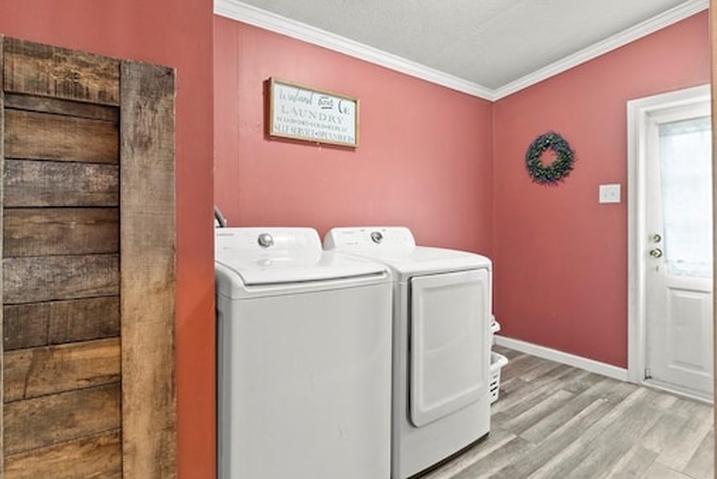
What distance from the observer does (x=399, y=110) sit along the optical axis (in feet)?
9.10

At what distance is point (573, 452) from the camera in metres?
1.95

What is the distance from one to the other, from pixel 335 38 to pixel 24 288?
2.10m

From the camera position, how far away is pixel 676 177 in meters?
2.55

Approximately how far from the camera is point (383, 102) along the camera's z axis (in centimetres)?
268

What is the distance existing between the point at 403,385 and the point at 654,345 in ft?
6.82

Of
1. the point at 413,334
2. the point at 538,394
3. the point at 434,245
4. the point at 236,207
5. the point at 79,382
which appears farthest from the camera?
the point at 434,245

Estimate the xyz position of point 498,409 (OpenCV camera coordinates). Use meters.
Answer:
(0.81, 0.98, 2.37)

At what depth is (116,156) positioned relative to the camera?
3.31 ft

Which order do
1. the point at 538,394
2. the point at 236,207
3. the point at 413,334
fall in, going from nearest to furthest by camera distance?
the point at 413,334 < the point at 236,207 < the point at 538,394

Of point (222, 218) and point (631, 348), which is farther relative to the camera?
point (631, 348)

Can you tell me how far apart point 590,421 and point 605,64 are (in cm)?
233

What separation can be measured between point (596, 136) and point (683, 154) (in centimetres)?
51

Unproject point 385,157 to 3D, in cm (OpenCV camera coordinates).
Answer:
(18, -57, 271)

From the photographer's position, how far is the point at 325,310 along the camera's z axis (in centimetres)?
140

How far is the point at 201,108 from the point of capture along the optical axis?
44.7 inches

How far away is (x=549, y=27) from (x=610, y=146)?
92 cm

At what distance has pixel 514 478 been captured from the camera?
5.79 ft

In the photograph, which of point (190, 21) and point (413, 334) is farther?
point (413, 334)

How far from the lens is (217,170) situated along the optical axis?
2.01 m

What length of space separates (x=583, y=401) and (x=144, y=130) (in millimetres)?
2718

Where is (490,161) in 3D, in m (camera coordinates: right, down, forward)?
(1.15, -0.69, 3.46)

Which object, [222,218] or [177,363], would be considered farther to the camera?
[222,218]
